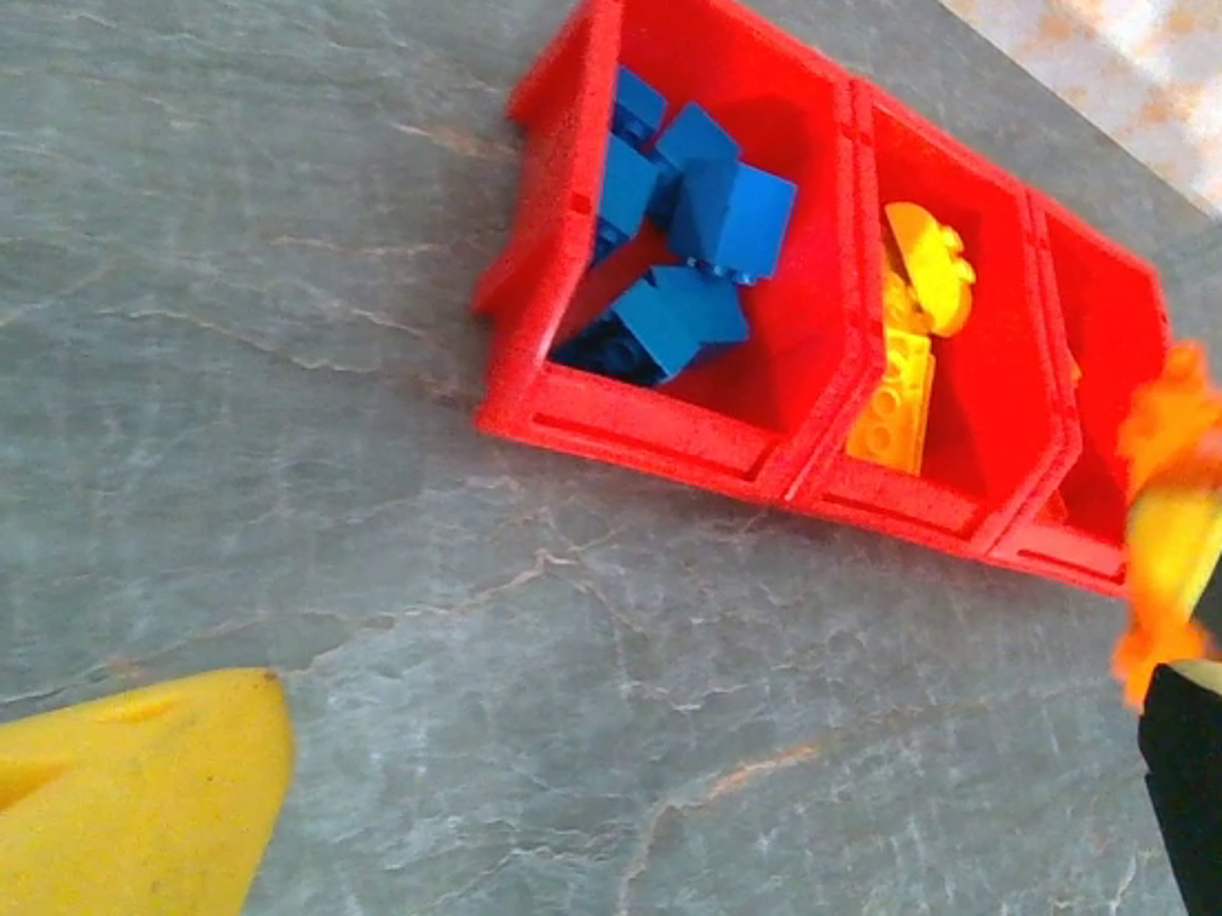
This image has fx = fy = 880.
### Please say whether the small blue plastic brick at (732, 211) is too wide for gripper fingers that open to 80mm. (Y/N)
N

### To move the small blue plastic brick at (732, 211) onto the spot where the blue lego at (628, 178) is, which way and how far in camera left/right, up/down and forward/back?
left: 40mm; up: 14mm; forward: 6mm

